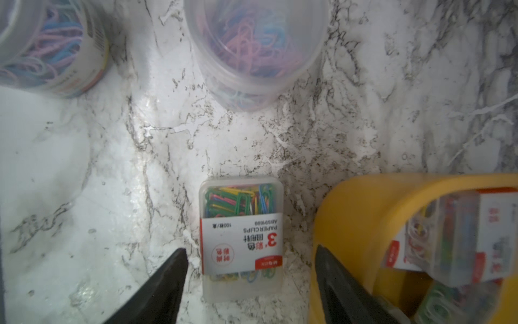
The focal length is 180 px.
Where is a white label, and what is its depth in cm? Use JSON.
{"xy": [241, 241], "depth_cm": 10.8}
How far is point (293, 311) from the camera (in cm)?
14.7
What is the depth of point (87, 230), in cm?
11.7
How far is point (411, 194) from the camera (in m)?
0.081
